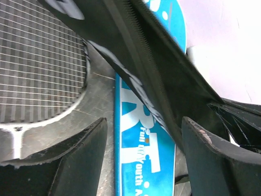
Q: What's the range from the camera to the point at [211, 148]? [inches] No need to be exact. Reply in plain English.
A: From the look of it, the point at [211, 148] is 3 in from the camera.
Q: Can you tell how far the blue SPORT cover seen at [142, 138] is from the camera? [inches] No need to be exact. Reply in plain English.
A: The depth of the blue SPORT cover seen at [142, 138] is 14 in.
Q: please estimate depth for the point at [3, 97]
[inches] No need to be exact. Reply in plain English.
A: The point at [3, 97] lies at roughly 9 in from the camera.
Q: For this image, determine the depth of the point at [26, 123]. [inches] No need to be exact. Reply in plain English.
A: The z-distance from the camera to the point at [26, 123] is 9 in.
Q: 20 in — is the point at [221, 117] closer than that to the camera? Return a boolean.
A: True
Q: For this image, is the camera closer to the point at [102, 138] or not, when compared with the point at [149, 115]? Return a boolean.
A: True
